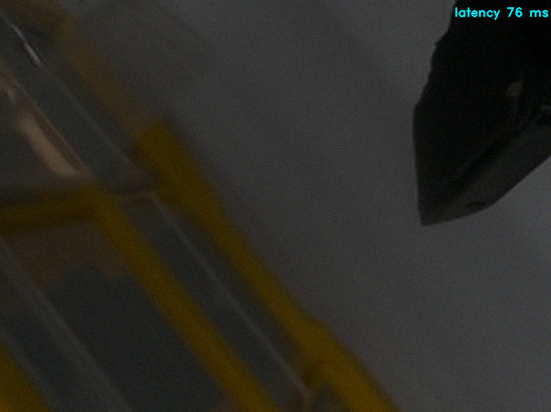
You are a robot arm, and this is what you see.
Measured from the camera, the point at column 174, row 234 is 23 cm away.
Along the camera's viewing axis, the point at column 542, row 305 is 29 cm out.
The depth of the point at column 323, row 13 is 31 cm.
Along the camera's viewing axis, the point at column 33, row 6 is 28 cm out.
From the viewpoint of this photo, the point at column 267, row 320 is 28 cm away.
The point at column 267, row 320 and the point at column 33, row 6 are 20 cm apart.
